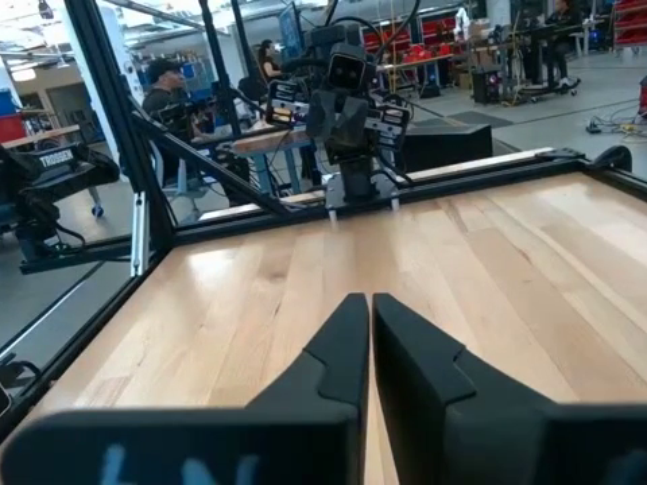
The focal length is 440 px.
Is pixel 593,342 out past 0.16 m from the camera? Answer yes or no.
Yes.
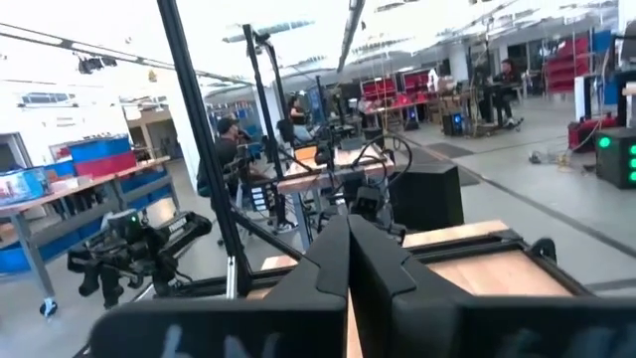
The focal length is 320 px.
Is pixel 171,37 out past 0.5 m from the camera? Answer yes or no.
Yes.
